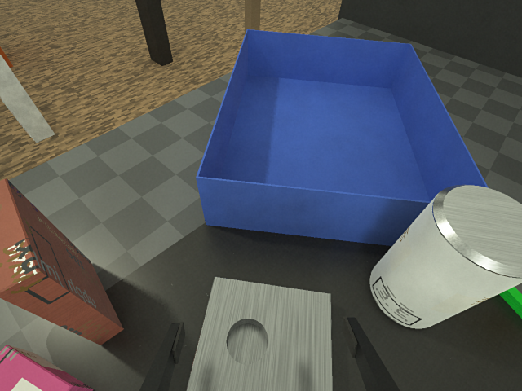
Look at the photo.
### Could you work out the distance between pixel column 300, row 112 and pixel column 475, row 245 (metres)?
Around 0.325 metres.

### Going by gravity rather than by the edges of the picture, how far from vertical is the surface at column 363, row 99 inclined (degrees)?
Around 90 deg.

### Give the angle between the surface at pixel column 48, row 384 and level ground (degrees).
Around 0 deg.

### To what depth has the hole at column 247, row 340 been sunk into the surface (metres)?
Around 0.016 metres.

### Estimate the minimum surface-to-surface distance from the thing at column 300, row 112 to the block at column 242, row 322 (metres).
Around 0.064 metres.

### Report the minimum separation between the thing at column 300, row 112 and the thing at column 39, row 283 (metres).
Around 0.109 metres.

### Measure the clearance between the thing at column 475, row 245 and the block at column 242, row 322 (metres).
Around 0.044 metres.

